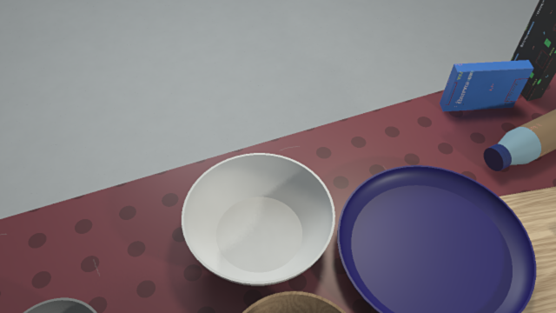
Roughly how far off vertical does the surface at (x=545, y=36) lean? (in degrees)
0 deg

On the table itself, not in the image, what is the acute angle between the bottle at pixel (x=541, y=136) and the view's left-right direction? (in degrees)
29 deg

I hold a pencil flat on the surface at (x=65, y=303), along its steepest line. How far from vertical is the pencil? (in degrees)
8 deg

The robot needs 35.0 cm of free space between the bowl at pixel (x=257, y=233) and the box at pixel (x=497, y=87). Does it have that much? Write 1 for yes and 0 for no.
0

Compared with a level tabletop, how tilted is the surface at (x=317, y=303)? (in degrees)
59 deg

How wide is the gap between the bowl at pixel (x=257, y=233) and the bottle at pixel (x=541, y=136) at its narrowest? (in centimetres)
21.0 cm

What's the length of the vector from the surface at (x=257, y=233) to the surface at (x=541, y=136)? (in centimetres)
35.3 cm

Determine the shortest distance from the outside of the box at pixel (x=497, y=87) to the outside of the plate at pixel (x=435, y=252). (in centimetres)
11.7 cm

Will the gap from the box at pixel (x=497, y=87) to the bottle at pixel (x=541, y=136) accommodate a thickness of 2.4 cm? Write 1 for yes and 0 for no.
1

